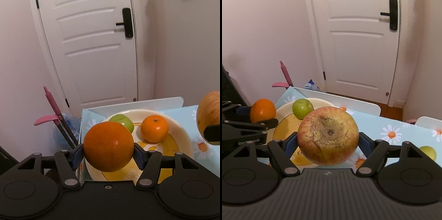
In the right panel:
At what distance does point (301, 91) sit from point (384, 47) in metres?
0.907

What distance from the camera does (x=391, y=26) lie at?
2.477 ft

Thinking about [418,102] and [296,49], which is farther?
[296,49]

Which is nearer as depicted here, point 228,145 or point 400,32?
point 228,145

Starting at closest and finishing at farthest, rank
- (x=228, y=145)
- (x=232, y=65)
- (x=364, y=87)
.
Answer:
(x=228, y=145)
(x=232, y=65)
(x=364, y=87)

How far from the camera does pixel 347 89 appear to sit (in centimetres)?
145.5

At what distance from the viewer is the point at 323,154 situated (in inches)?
4.27

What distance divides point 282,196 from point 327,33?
1.256 m

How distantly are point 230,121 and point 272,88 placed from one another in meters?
0.799

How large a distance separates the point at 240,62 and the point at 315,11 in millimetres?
818

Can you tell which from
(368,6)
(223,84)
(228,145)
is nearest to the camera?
(228,145)

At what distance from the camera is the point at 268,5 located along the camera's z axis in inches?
21.42

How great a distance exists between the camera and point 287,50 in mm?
878

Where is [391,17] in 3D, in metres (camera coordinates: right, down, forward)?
(0.465, -0.698, 0.697)

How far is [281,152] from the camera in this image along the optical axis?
7.5 cm

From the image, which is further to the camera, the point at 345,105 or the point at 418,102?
the point at 418,102

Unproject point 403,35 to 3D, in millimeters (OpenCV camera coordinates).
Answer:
(582, -589, 761)

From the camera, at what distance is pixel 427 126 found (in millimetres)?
261

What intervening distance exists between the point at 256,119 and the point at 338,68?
1.195 m

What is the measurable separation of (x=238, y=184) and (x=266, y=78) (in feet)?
2.908

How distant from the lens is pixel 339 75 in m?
1.357

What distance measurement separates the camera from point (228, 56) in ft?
1.524

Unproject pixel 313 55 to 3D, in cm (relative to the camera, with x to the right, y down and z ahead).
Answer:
(-19.4, -56.9, 122.0)
